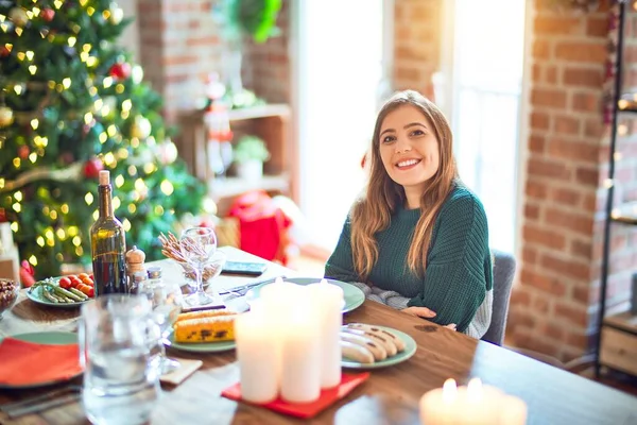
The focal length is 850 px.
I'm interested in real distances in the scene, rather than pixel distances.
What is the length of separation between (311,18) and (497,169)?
1540 millimetres

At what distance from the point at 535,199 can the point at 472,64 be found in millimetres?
734

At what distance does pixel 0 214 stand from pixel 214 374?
207 cm

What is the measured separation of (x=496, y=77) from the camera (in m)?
3.79

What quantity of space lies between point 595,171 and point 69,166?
2.15 m

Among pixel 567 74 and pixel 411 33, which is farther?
pixel 411 33

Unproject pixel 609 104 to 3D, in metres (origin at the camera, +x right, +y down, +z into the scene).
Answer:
(1.10, -0.41, 3.20)

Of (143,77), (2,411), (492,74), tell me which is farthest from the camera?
(143,77)

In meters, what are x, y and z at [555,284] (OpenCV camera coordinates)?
(0.99, 0.30, 3.52)

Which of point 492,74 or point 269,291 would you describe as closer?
point 269,291

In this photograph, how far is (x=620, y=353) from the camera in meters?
3.25

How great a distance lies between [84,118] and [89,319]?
2357 millimetres

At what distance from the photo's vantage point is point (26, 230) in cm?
349

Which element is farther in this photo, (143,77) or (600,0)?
(143,77)

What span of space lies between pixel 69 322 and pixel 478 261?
3.18ft

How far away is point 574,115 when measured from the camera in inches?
132

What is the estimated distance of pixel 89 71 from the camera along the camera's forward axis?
3.62 metres

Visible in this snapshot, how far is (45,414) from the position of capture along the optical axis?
1.48 metres

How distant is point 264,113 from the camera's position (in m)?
4.75

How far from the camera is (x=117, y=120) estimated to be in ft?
12.1

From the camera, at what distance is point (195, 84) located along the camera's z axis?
15.3 feet

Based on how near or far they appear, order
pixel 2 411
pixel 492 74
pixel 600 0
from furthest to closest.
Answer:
pixel 492 74, pixel 600 0, pixel 2 411

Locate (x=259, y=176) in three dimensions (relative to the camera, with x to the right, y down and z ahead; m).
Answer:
(-0.34, -0.20, 4.81)
